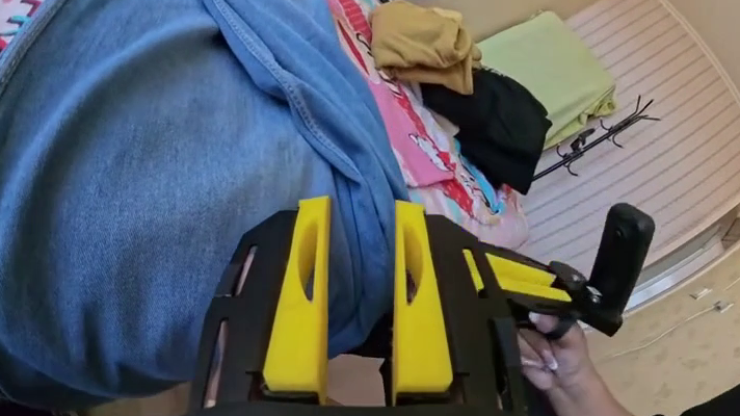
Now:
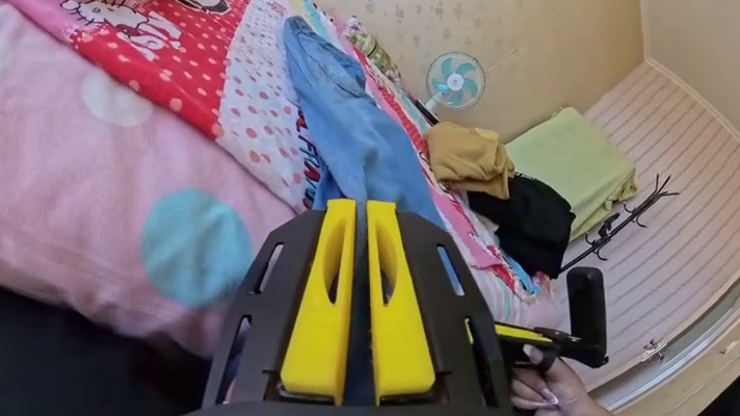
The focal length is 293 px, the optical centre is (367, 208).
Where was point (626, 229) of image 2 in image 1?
[600, 146]
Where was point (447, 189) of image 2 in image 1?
[391, 79]
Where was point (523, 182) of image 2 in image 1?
[491, 77]
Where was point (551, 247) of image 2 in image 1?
[522, 158]
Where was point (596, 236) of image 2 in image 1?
[568, 149]
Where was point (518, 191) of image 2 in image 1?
[484, 87]
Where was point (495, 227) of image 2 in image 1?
[455, 130]
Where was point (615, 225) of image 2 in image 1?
[590, 140]
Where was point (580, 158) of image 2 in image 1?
[558, 66]
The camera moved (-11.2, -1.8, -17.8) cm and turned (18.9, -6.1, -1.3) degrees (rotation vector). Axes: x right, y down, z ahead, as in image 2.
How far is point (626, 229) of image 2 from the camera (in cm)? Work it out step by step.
Same point in image 1: (600, 146)
Lens distortion: too large to triangulate
Depth by eye ≈ 201.4 cm
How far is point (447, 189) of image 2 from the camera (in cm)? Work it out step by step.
Same point in image 1: (391, 79)
Lens distortion: too large to triangulate
Depth by eye ≈ 87.6 cm
